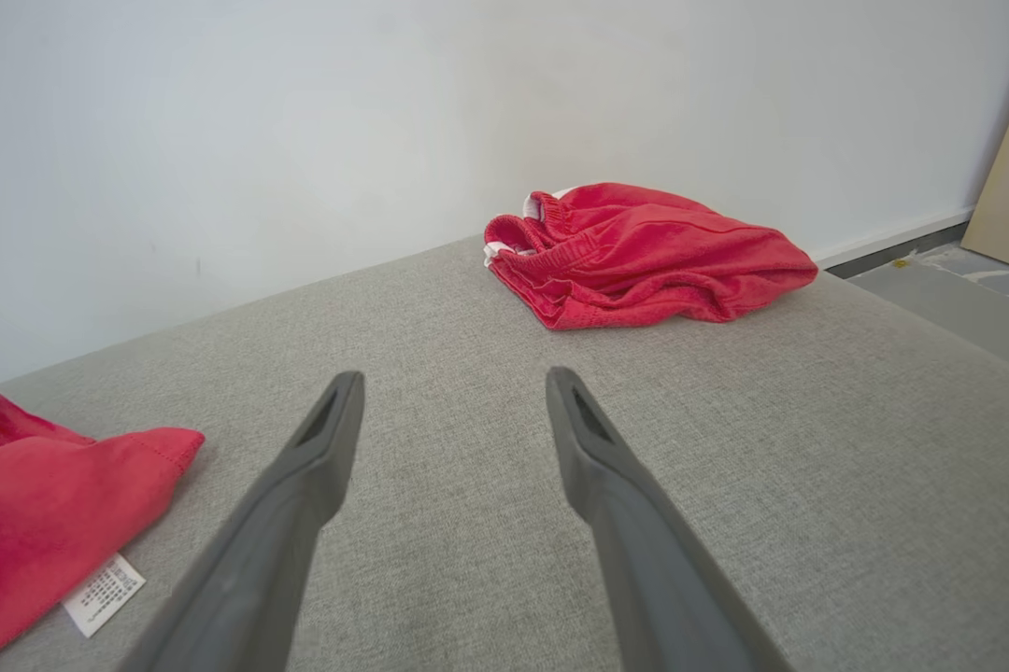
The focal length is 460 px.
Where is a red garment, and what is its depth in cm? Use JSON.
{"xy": [648, 252], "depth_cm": 25.9}
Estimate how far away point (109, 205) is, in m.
0.478
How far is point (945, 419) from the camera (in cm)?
17.9
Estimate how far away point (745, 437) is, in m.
0.188
